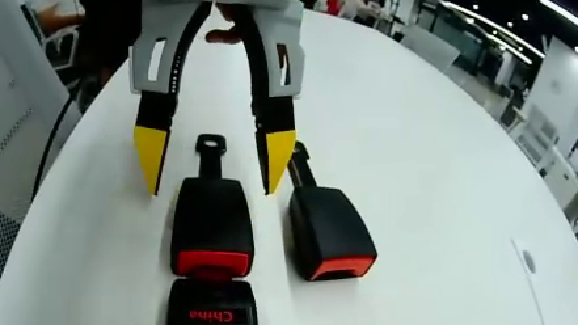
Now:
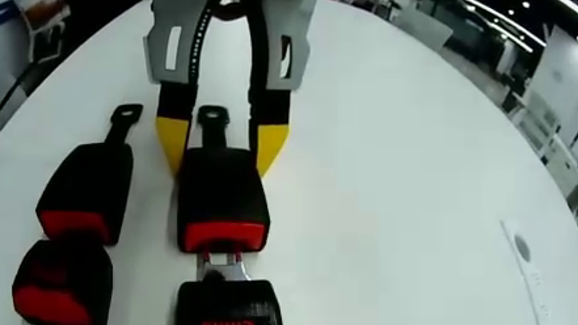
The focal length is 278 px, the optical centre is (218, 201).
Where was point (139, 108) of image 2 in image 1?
[219, 139]
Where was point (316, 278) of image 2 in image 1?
[395, 296]
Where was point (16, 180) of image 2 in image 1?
[99, 210]
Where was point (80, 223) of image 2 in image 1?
[217, 264]
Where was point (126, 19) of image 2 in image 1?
hidden
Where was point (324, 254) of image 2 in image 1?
[397, 277]
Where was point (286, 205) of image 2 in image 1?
hidden
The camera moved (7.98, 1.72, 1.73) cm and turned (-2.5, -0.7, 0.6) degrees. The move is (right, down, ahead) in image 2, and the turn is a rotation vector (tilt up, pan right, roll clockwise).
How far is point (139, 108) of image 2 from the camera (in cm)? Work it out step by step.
Same point in image 1: (219, 139)
Lens distortion: too large to triangulate
Depth by eye ≈ 25.0 cm
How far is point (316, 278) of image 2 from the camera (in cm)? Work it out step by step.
Same point in image 1: (395, 296)
Lens distortion: too large to triangulate
Depth by eye ≈ 16.0 cm
